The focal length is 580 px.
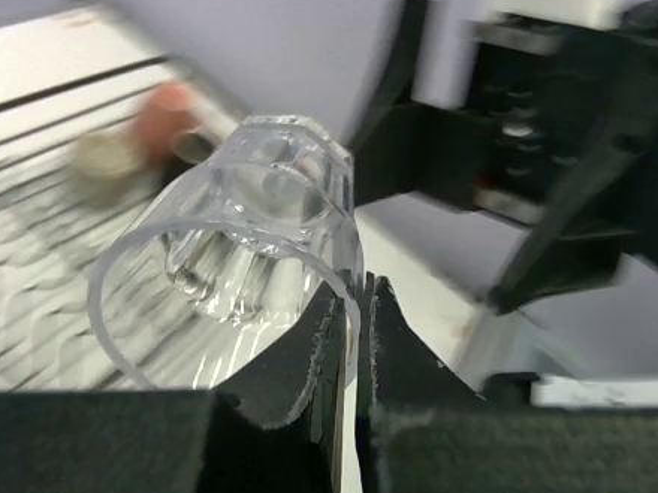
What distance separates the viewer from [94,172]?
609 millimetres

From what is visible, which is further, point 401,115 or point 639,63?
point 401,115

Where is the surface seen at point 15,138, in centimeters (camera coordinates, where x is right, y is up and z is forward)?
(-31.9, 11.2, 62.2)

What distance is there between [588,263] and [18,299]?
48.1cm

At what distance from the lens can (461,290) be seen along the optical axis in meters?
0.772

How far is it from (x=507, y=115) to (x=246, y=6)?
673 mm

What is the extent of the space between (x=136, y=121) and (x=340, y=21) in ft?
1.033

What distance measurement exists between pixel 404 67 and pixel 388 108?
2.1 cm

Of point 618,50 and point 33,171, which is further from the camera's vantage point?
point 33,171

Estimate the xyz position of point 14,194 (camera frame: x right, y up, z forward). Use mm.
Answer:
(-300, 50, 584)

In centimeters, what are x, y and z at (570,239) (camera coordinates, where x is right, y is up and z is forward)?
(8.9, 0.2, 20.7)

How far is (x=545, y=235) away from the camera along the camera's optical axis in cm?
20.3

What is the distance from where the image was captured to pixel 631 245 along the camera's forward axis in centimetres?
23.6

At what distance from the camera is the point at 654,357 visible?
0.763m

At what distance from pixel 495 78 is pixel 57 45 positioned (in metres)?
0.627

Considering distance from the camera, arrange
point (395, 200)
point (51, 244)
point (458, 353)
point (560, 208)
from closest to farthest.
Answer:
point (560, 208), point (51, 244), point (458, 353), point (395, 200)

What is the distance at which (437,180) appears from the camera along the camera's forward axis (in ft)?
0.963

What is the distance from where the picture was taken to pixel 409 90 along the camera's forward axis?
26.1 cm

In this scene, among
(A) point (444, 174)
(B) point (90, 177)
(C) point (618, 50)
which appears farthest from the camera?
(B) point (90, 177)

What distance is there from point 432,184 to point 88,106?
0.527 meters

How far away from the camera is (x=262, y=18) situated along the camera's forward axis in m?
0.842

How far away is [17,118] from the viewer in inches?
25.03

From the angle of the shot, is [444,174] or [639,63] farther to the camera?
[444,174]
